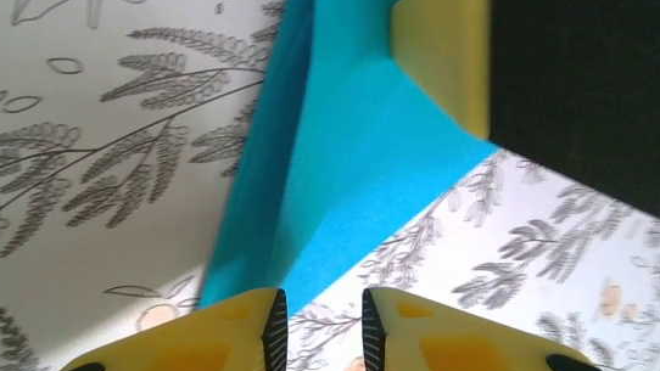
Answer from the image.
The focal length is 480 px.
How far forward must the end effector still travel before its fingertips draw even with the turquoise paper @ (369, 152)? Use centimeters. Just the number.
4.0
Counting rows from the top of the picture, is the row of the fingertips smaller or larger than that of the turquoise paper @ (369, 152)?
larger
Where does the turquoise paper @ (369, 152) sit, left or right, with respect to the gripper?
right
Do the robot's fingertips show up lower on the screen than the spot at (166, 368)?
no
